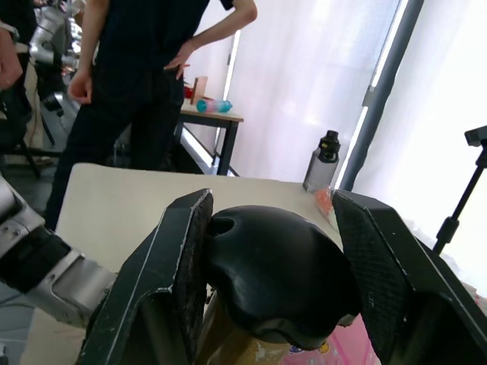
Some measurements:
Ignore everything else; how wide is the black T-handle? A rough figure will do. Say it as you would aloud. four centimetres
